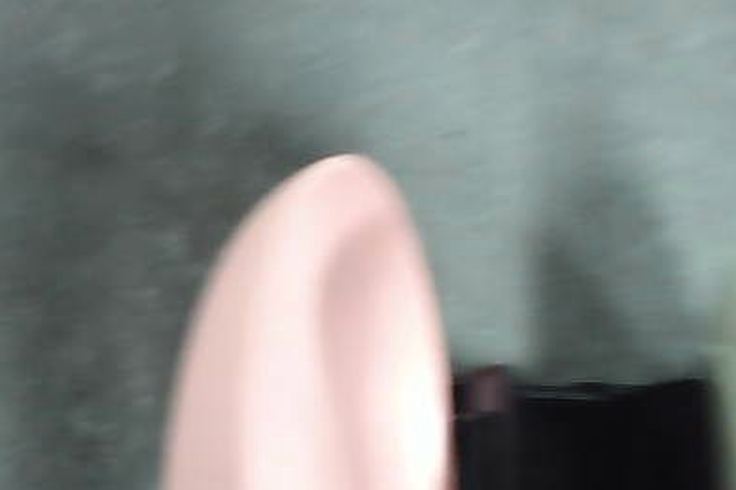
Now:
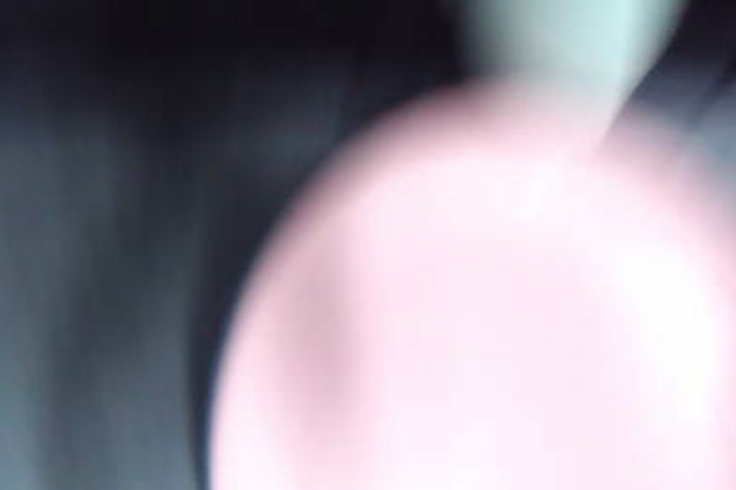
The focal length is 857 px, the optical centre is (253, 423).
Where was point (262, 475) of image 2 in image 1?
out of view
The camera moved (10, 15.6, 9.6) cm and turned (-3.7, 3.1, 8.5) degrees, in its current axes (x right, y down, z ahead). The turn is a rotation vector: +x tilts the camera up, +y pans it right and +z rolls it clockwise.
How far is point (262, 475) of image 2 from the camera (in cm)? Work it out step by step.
Match in image 1: out of view, so can't triangulate
Depth ≈ 24.2 cm
